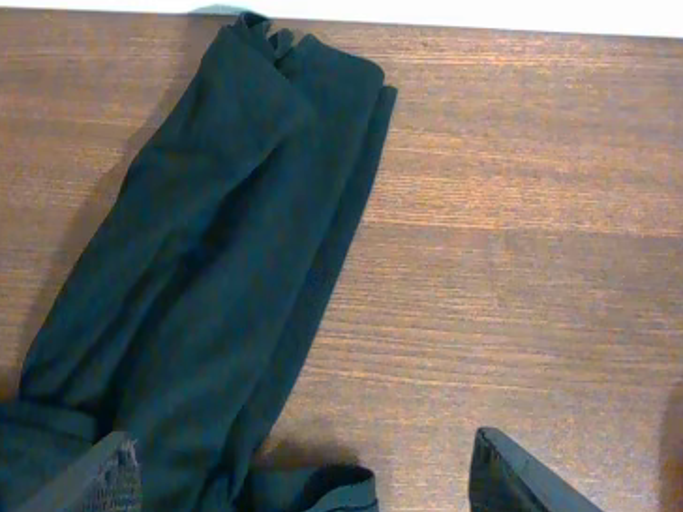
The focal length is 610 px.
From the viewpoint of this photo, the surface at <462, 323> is 15.8 inches away.
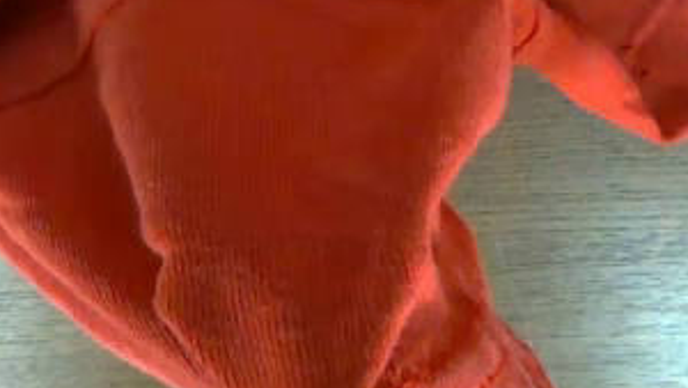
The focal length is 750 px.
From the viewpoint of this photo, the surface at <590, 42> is 7.3 inches away.
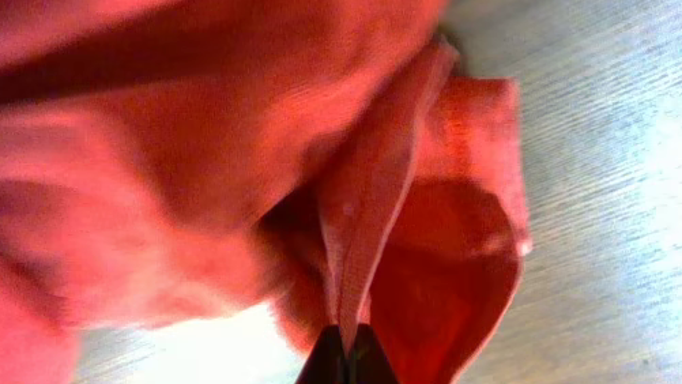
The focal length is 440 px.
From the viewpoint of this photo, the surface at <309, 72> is 4.5 inches away.
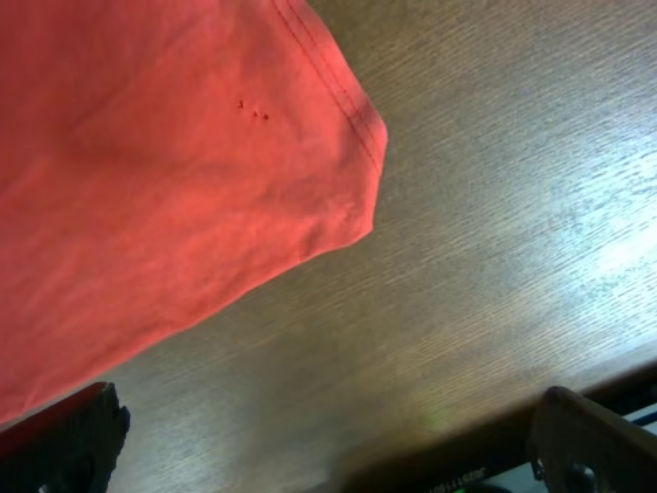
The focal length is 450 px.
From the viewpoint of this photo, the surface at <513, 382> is 11.2 inches away.
